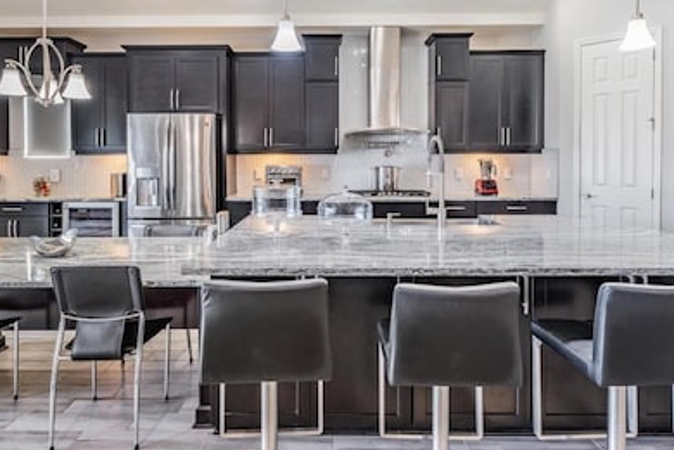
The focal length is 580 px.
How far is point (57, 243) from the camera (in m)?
3.13
